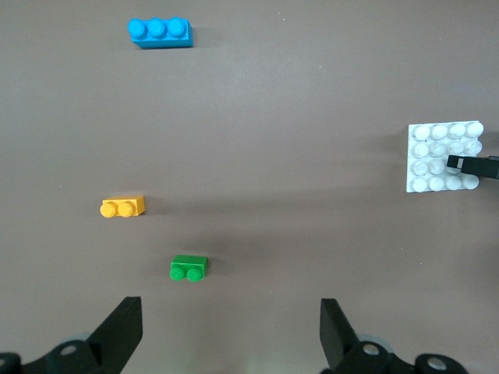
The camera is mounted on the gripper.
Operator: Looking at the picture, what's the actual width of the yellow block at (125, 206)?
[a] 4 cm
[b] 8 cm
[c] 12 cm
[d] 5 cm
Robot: [a] 4 cm
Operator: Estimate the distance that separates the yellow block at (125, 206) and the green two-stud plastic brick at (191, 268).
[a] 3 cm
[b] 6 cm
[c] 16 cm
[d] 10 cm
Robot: [c] 16 cm
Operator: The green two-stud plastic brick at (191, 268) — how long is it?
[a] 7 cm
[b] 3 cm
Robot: [a] 7 cm
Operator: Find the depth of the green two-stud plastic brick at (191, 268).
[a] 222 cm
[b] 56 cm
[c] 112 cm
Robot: [b] 56 cm
